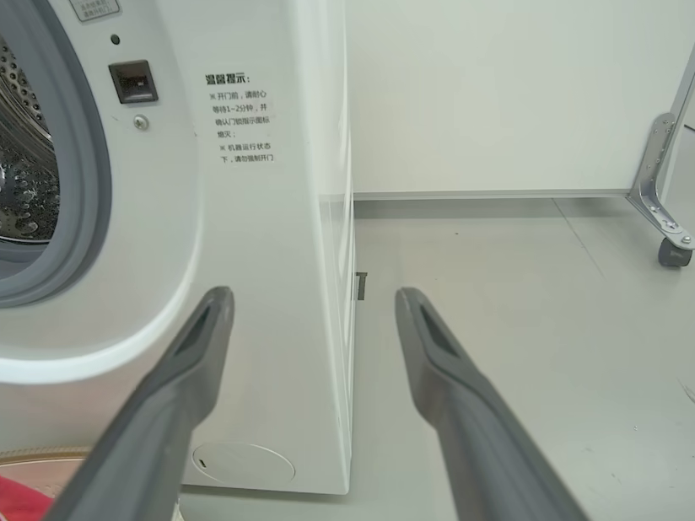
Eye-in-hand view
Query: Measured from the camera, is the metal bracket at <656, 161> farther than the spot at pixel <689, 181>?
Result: No.
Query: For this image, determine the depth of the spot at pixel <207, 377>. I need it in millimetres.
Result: Its depth is about 80mm.
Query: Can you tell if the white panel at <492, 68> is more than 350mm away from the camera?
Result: Yes.
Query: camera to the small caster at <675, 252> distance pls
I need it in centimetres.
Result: I'd say 79.1cm.
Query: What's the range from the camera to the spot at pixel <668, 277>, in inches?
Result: I'd say 31.2in.
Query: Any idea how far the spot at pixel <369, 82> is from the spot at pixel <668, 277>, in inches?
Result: My estimate is 25.3in.
